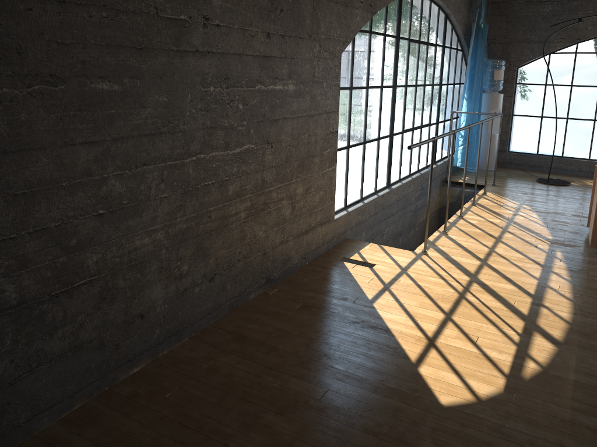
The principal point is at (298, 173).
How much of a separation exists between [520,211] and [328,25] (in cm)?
284

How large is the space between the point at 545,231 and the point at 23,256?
3.95m

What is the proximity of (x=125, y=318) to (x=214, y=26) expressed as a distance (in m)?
1.32

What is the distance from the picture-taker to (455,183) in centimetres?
645

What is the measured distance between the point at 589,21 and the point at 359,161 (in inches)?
463

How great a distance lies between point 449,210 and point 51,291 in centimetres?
526

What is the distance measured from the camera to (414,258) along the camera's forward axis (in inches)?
141

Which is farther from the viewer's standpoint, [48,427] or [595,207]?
[595,207]

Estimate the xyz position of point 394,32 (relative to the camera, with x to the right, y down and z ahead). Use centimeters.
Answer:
(487, -719, 2613)

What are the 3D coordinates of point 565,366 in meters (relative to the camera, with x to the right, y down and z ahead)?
(1.19, 0.86, 2.30)

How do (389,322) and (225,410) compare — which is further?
(389,322)

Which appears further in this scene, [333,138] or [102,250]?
[333,138]

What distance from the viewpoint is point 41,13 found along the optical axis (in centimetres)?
162

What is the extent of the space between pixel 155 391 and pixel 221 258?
73cm

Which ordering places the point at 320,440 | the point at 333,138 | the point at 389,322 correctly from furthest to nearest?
the point at 333,138
the point at 389,322
the point at 320,440

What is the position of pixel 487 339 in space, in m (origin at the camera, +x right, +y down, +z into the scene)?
(0.93, 0.81, 2.52)

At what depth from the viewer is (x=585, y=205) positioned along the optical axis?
17.1 feet

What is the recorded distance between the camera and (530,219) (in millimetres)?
4652

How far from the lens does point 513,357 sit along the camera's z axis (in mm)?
2358

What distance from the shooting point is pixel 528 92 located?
852 inches

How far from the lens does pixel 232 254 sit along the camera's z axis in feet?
8.77

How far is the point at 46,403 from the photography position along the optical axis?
5.94 ft

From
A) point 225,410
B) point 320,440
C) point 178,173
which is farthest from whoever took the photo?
point 178,173
